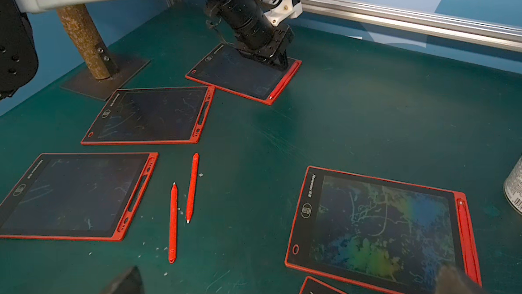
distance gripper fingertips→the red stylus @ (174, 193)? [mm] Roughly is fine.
406 mm.
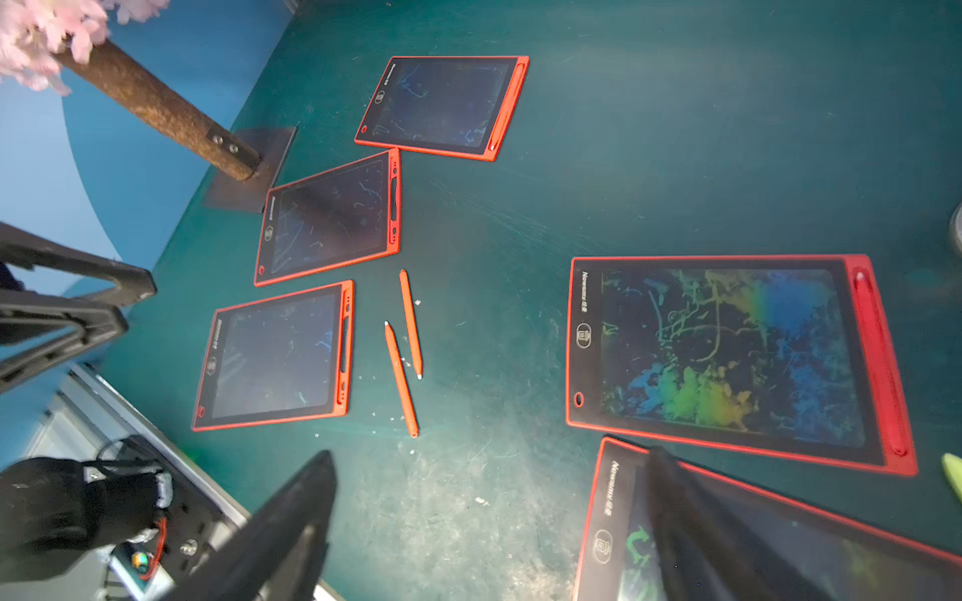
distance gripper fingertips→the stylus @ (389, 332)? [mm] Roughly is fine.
297 mm.
